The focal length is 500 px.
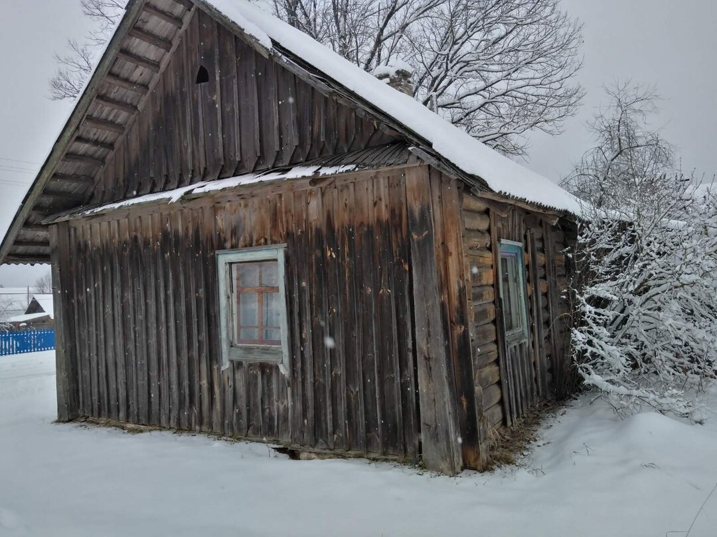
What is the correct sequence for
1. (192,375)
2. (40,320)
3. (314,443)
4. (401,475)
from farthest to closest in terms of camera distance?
(40,320) → (192,375) → (314,443) → (401,475)

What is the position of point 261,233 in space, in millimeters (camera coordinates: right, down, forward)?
(-1123, -410, 5789)

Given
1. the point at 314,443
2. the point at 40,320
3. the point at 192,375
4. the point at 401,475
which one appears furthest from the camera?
the point at 40,320

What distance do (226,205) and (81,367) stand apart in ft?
12.5

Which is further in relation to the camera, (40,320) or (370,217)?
(40,320)

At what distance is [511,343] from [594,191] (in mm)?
9419

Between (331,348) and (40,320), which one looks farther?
(40,320)

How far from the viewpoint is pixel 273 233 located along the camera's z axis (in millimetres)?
5703

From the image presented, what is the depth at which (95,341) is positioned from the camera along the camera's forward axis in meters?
7.43

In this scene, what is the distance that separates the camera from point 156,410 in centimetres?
671

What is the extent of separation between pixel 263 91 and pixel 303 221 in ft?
5.63

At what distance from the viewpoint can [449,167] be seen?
4320 mm

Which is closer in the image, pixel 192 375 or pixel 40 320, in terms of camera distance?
pixel 192 375

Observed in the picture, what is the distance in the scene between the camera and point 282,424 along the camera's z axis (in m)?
5.59

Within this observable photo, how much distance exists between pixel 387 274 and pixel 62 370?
5.77 m

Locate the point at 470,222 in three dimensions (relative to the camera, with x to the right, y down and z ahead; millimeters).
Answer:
(1156, -477, 5184)

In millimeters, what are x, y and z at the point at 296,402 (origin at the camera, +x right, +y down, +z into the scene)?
(-680, 1466, 5496)

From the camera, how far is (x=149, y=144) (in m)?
6.98

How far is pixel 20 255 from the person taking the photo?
841 cm

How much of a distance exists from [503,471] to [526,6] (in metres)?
14.7

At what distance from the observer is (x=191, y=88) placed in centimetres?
660

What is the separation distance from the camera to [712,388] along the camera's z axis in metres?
6.46

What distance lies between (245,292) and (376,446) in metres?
2.42
